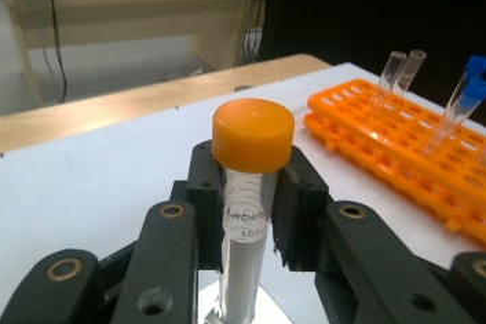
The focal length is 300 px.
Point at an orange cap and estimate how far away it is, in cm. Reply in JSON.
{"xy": [252, 122], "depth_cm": 8.1}
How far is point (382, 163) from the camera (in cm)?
32.0
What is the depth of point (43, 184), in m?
0.267
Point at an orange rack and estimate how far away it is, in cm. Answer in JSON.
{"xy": [377, 135], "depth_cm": 30.7}
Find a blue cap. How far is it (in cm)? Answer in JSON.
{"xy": [479, 88], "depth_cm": 23.2}
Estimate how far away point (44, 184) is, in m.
0.267
